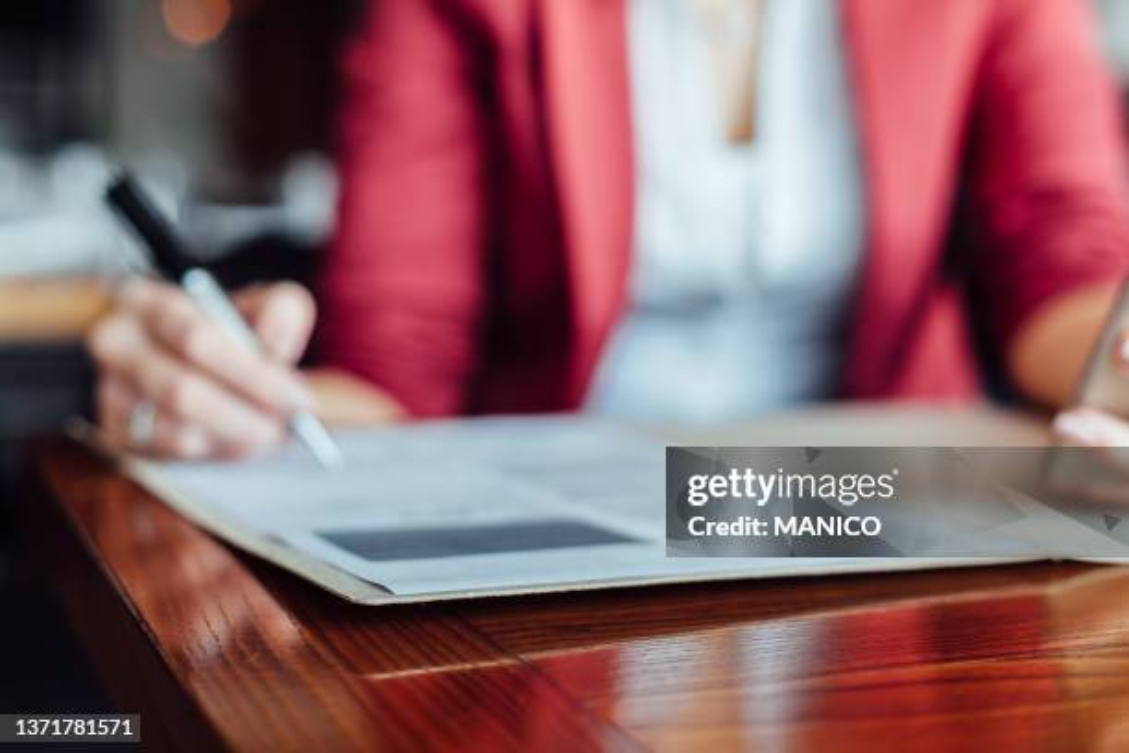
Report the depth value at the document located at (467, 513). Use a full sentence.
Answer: The document located at (467, 513) sits 57.6 centimetres from the camera.
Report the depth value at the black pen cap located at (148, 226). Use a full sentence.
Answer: The black pen cap located at (148, 226) sits 72.1 centimetres from the camera.
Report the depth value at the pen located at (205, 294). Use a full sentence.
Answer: The pen located at (205, 294) sits 71.3 centimetres from the camera.
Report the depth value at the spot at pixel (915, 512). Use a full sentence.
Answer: The spot at pixel (915, 512) sits 52.2 centimetres from the camera.
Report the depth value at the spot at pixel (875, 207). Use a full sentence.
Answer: The spot at pixel (875, 207) sits 94.0 centimetres from the camera.
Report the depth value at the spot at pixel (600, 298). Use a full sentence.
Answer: The spot at pixel (600, 298) sits 92.9 centimetres from the camera.
